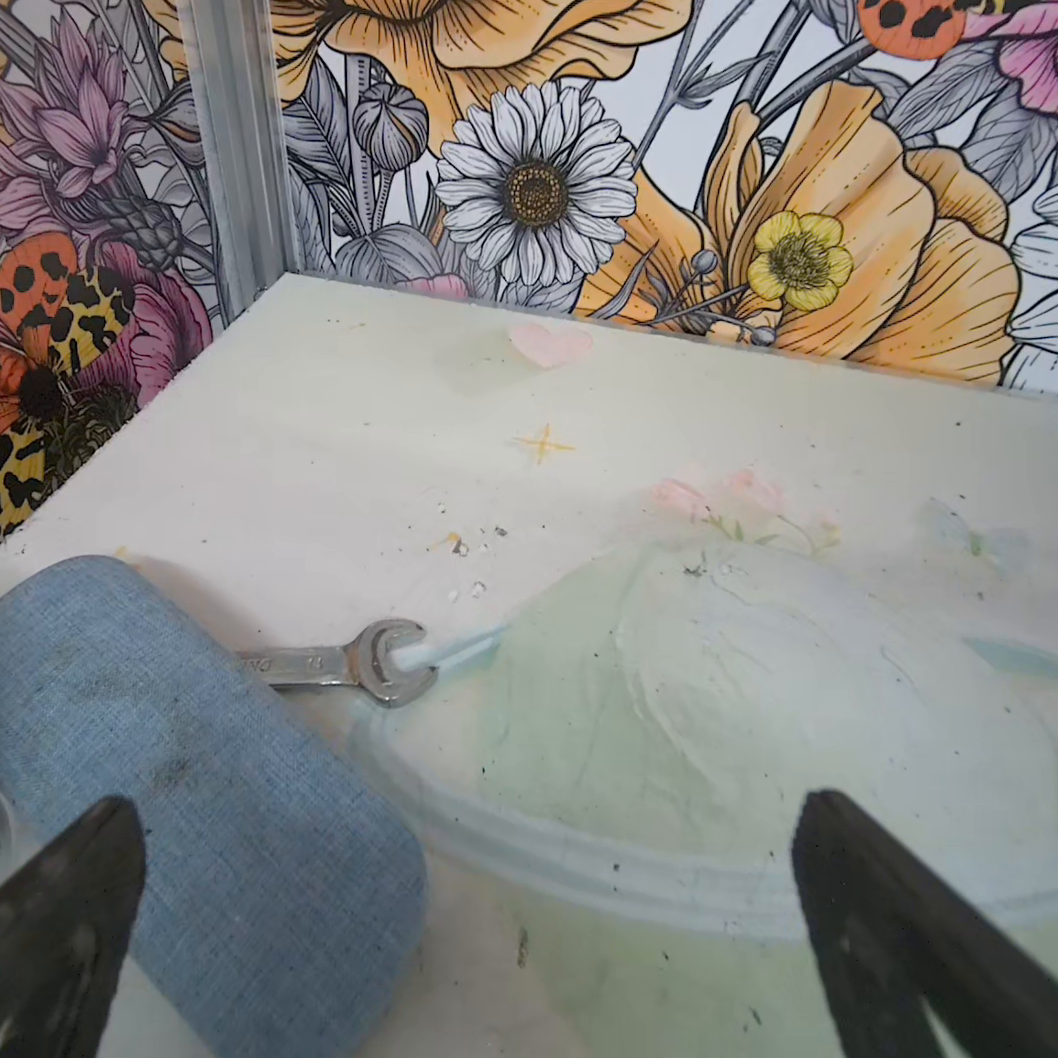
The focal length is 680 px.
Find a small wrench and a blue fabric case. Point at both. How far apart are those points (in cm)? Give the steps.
Small wrench: pixel (339, 671), depth ~ 23.3 cm
Blue fabric case: pixel (181, 788), depth ~ 16.8 cm
Difference in the image plane ~ 2.7 cm
Depth difference = 23.3 - 16.8 = 6.5 cm
Straight-line distance = sqrt(difference in the image plane**2 + depth difference**2) = sqrt(2.7**2 + 6.5**2) = 7.0 cm
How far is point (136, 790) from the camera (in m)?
0.168
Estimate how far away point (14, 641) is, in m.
0.198
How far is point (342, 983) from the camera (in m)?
0.149
